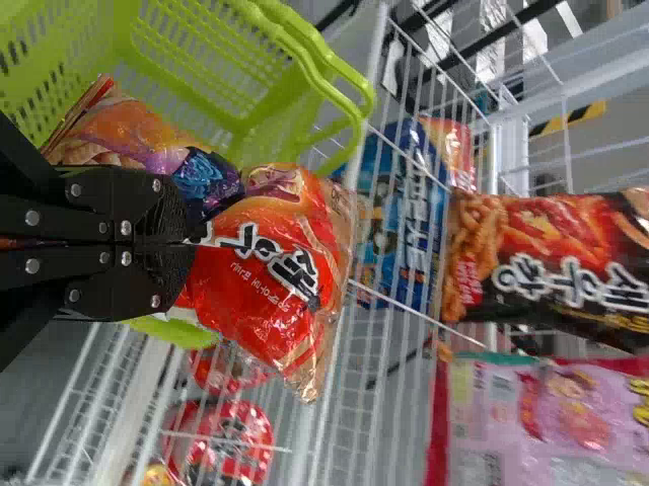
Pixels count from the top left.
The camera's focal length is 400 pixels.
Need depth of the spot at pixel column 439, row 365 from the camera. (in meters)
The depth is 0.384 metres.
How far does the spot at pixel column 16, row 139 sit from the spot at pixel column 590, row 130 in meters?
Somewhere around 2.200 metres.
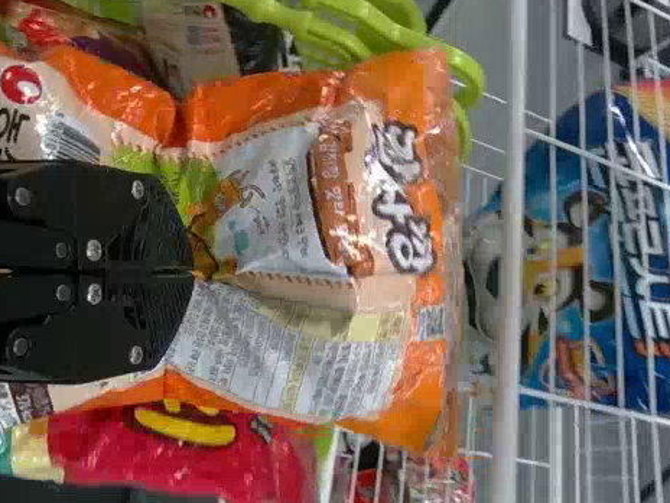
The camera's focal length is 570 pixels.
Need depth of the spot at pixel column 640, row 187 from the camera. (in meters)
The depth is 0.423 metres.
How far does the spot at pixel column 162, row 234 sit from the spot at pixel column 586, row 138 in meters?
Somewhere around 0.396 metres.
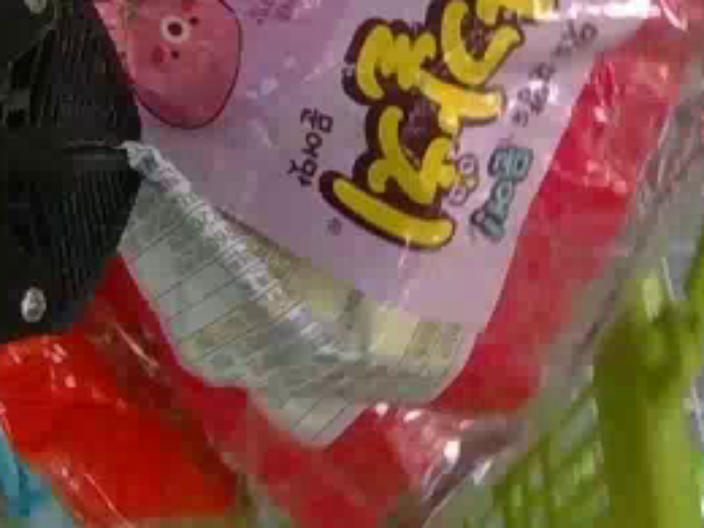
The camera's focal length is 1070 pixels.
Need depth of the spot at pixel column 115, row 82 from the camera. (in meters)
The depth is 0.167 metres.
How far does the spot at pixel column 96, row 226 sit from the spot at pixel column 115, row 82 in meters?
Somewhere around 0.022 metres.
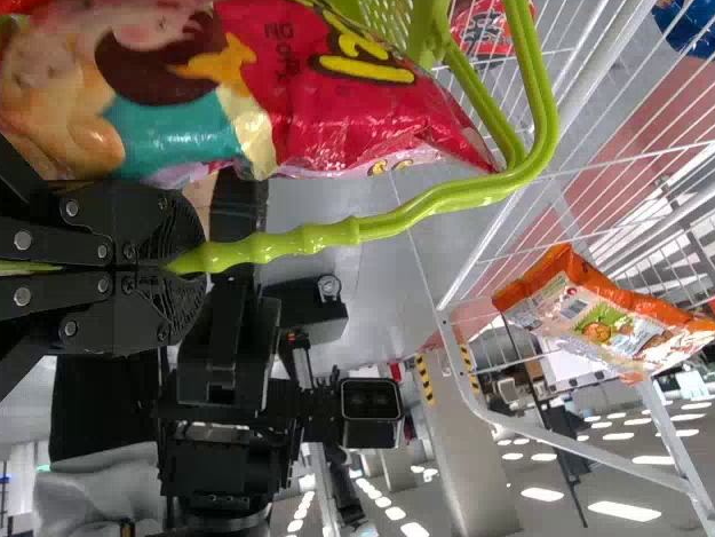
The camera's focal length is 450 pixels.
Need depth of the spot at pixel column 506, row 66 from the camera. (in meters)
The depth is 0.688 metres.
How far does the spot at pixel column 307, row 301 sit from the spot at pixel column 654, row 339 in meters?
Somewhere around 2.244 metres.
